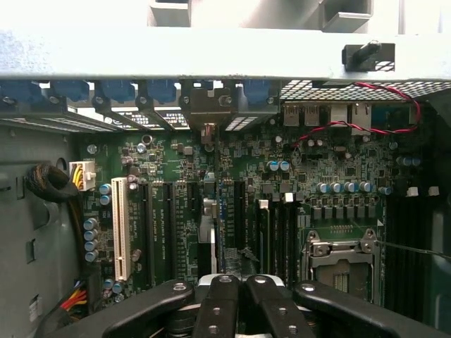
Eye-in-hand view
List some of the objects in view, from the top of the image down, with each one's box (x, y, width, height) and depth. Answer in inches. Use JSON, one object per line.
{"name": "green motherboard", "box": [78, 107, 353, 199], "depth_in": 9.8}
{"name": "white power connector", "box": [69, 161, 27, 31], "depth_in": 8.7}
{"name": "blue capacitor", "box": [278, 161, 12, 11], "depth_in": 9.5}
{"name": "black cable bundle", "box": [26, 163, 53, 41], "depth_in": 7.0}
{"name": "white PCI slot", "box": [111, 177, 20, 103], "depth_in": 9.1}
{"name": "black expansion slot", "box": [233, 181, 13, 69], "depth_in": 9.6}
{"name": "black expansion slot", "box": [163, 182, 15, 97], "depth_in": 9.5}
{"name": "blue capacitor", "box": [344, 182, 13, 11], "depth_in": 9.8}
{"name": "blue capacitor", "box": [359, 182, 12, 10], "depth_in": 9.8}
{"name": "black expansion slot", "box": [139, 183, 17, 104], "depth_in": 9.4}
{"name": "blue capacitor", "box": [99, 184, 12, 11], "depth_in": 9.2}
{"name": "blue capacitor", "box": [378, 187, 15, 9], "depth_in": 10.0}
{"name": "blue capacitor", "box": [99, 195, 12, 11], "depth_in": 9.2}
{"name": "blue capacitor", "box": [83, 218, 14, 12], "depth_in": 9.3}
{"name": "blue capacitor", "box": [83, 229, 14, 12], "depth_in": 9.2}
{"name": "blue capacitor", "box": [84, 239, 14, 12], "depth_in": 9.3}
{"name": "blue capacitor", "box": [85, 250, 14, 13], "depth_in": 9.3}
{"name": "blue capacitor", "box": [104, 279, 10, 11], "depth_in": 9.4}
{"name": "blue capacitor", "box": [112, 281, 11, 13], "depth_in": 9.4}

